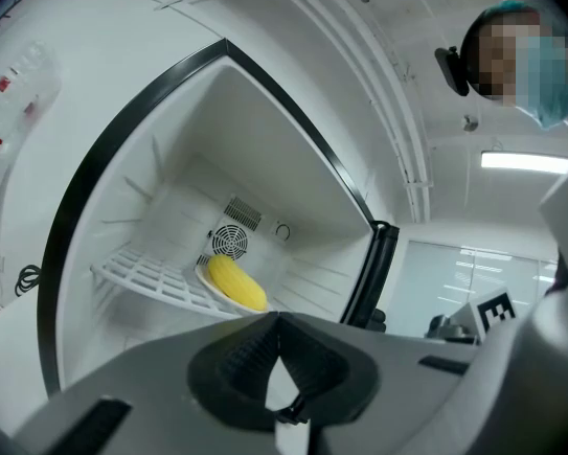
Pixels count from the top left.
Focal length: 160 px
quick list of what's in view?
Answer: An open fridge with a wire shelf, a yellow corn-like item on a white dish, a vent fan, a ceiling light, a person in a face mask and the gripper.
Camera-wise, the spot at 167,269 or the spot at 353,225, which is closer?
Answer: the spot at 167,269
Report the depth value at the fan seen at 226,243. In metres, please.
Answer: 0.327 meters
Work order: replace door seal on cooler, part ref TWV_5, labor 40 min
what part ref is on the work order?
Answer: The part ref is TWV_5.
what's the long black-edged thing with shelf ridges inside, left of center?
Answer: An open fridge or cooler
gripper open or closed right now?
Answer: Looks open
